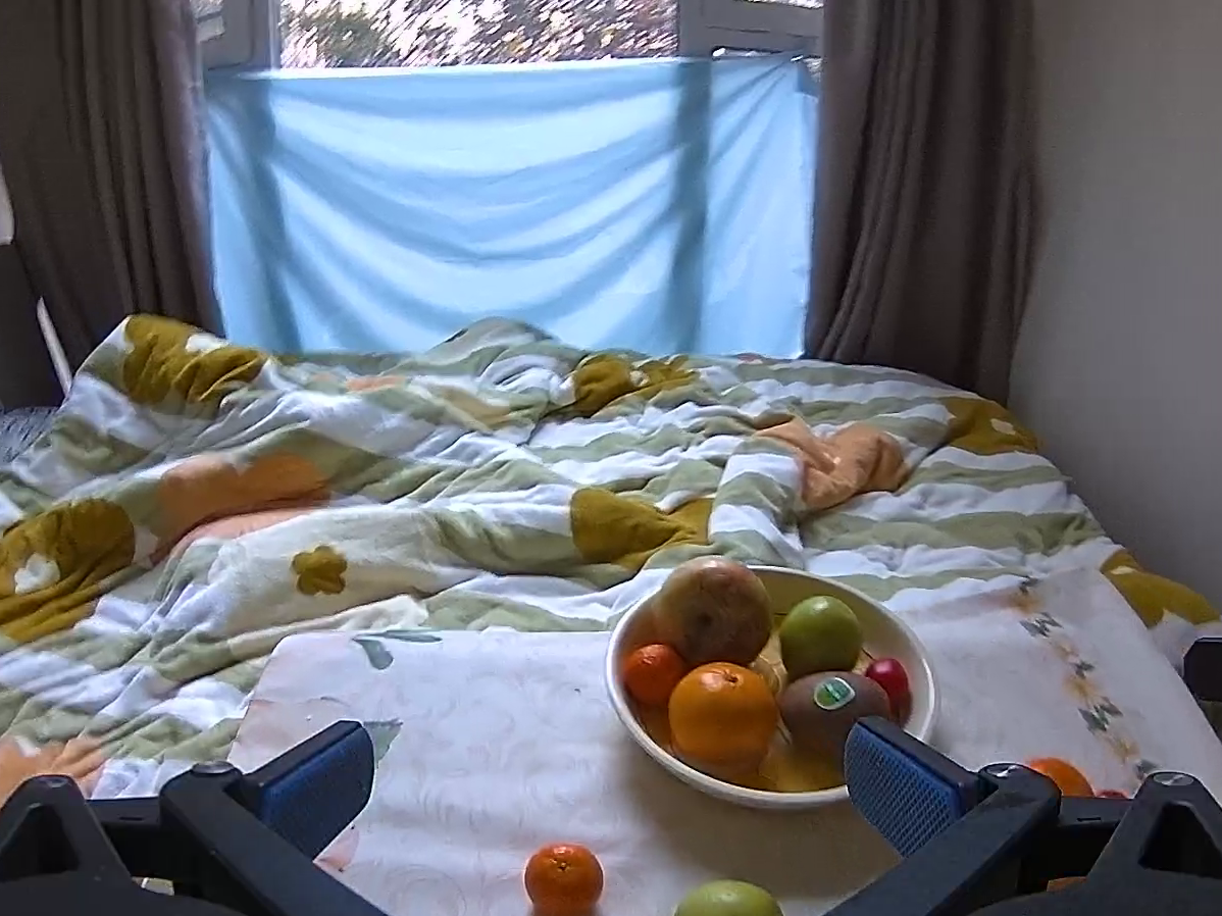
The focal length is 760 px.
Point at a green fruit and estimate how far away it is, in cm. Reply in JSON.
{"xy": [819, 637], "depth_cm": 43.2}
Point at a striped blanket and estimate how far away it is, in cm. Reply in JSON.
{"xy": [88, 614], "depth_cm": 78.5}
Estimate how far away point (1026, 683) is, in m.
0.455
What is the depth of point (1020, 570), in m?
0.835
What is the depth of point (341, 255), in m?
1.470
